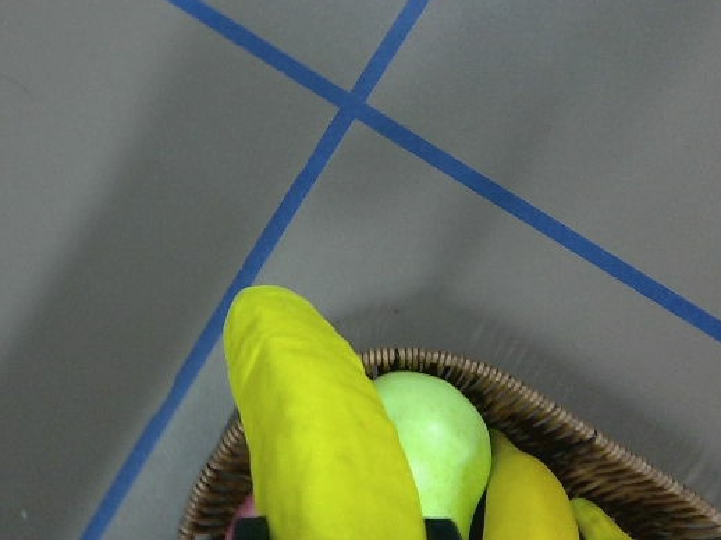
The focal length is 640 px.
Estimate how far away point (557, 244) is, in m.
0.358
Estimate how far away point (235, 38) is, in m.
0.364
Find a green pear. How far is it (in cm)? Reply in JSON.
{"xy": [444, 434], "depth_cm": 28.8}
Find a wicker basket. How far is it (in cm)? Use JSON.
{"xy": [652, 505], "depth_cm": 32.6}
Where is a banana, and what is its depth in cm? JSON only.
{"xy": [330, 464], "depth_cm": 14.6}
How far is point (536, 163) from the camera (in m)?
0.358
